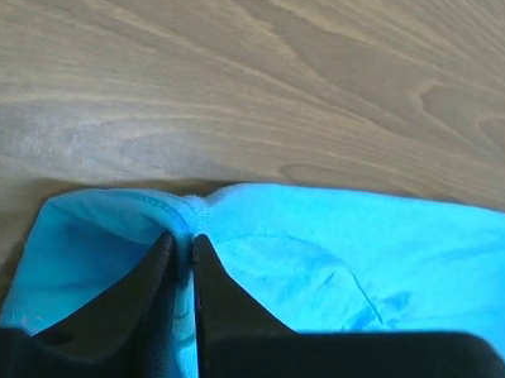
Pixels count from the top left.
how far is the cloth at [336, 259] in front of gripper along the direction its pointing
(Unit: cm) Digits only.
6.7
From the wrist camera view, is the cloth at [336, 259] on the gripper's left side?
Nope
